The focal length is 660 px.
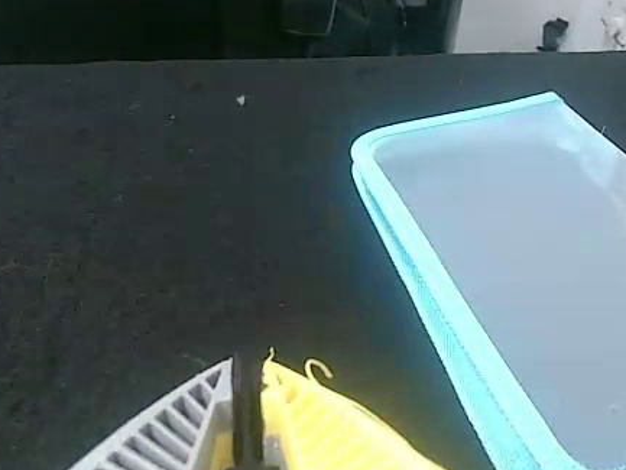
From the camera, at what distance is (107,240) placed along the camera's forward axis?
30.7 cm

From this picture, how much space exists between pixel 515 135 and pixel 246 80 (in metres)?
0.169

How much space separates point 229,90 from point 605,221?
0.231m

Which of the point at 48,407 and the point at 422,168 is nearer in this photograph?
the point at 48,407

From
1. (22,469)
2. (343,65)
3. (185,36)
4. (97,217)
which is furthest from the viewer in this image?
(185,36)

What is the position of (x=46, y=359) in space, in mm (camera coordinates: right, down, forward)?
(-104, 49, 255)

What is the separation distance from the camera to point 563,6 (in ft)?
3.750

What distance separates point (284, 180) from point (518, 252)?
0.399ft

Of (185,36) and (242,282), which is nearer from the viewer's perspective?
(242,282)

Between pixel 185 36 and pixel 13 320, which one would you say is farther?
pixel 185 36

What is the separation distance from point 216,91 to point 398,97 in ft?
0.370

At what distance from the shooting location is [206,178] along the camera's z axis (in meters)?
0.343

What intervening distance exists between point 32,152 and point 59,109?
0.155 ft

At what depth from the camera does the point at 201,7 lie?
0.681 meters

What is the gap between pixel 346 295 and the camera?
0.280 meters

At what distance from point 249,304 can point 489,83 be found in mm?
239

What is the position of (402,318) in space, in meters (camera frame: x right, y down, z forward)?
(0.037, 0.035, 0.272)

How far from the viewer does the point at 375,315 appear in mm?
272

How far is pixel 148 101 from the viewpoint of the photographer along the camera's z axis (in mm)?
403

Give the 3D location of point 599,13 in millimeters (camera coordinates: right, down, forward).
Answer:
(456, -352, 1074)

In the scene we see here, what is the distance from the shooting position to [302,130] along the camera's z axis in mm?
378

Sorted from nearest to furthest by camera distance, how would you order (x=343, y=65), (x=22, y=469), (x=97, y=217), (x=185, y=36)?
(x=22, y=469) → (x=97, y=217) → (x=343, y=65) → (x=185, y=36)

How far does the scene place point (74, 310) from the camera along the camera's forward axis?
27.4 centimetres
